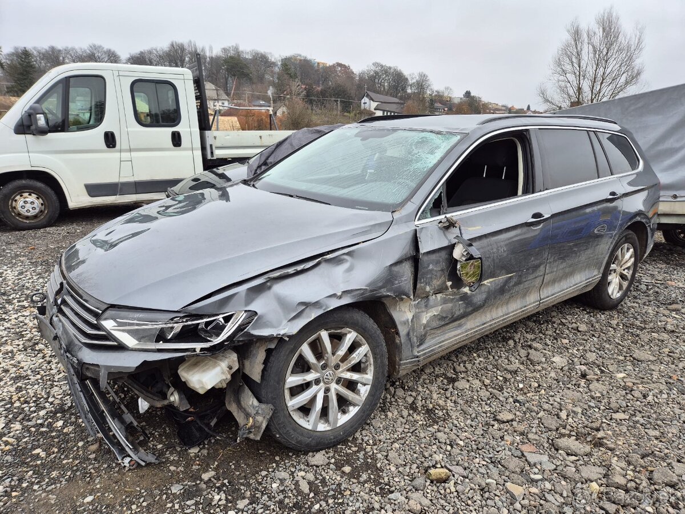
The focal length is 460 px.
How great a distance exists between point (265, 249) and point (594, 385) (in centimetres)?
253

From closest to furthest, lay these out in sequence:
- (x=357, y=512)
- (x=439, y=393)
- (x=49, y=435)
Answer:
1. (x=357, y=512)
2. (x=49, y=435)
3. (x=439, y=393)

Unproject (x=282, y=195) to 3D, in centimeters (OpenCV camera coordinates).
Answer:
(-40, -41, 308)

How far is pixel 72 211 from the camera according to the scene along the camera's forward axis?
820cm

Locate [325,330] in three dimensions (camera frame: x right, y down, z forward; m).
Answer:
(-0.08, 0.36, 2.28)

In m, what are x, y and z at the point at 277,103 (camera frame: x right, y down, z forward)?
(-3.86, -9.04, 27.14)

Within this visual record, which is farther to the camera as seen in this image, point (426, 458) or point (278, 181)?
point (278, 181)

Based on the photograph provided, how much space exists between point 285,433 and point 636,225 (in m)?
3.84

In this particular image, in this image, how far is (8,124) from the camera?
250 inches

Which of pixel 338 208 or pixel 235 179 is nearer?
pixel 338 208

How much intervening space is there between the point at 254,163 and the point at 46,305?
4.45 metres

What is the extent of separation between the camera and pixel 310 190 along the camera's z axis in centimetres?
307

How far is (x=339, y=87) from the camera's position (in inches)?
1950

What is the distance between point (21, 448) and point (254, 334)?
4.90 ft

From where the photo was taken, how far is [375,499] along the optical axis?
7.18 feet

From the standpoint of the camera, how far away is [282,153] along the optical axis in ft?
21.8

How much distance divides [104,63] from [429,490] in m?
7.27

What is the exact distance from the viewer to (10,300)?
4.23 meters

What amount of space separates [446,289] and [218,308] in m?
1.35

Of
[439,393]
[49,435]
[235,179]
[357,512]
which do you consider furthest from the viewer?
[235,179]

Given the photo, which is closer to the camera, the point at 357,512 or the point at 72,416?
the point at 357,512

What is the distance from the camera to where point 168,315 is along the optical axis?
198cm

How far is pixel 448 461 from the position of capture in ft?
8.05
